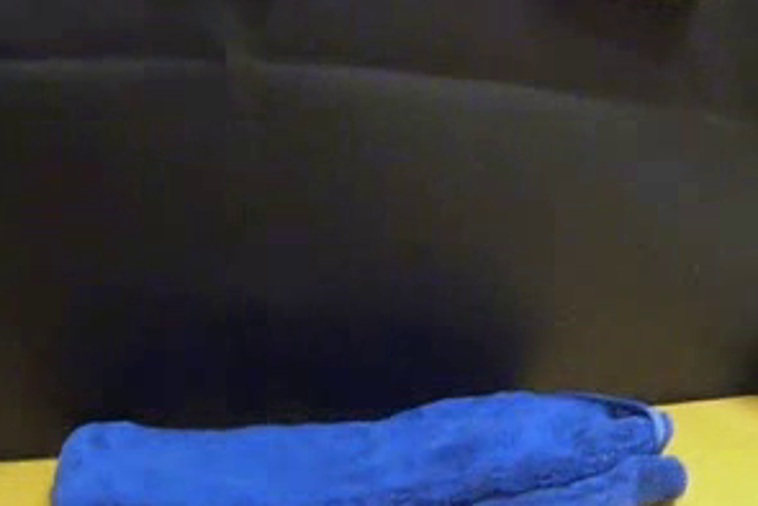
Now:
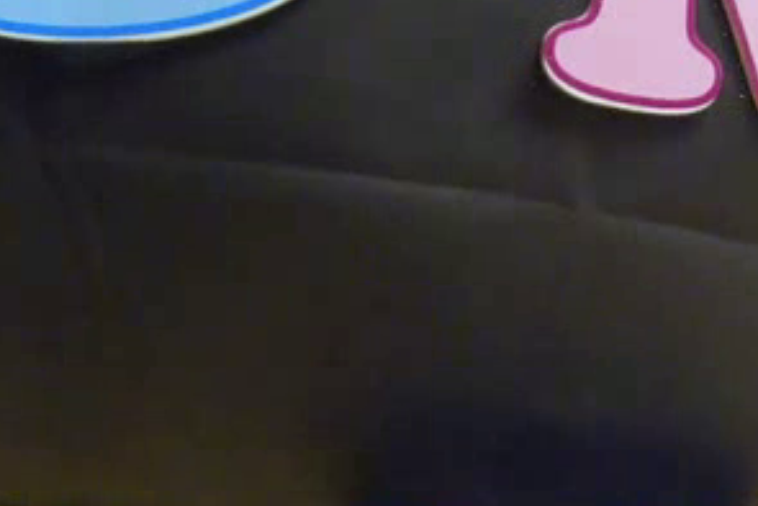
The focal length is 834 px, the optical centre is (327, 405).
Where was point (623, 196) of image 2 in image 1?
[278, 44]
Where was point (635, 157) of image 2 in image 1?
out of view
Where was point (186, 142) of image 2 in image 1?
out of view
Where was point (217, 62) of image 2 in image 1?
out of view
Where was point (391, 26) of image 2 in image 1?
out of view
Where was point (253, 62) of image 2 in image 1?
out of view
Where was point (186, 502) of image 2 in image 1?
out of view
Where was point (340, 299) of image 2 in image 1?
out of view
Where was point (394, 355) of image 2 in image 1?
[57, 251]
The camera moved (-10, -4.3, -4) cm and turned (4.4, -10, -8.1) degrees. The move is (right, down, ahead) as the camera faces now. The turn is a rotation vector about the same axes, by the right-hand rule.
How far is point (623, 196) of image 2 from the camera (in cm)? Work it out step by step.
In image 1: (278, 44)
Lens distortion: too large to triangulate
Depth ≈ 45.8 cm
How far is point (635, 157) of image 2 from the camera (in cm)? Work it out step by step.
In image 1: out of view, so can't triangulate
Depth ≈ 44.8 cm
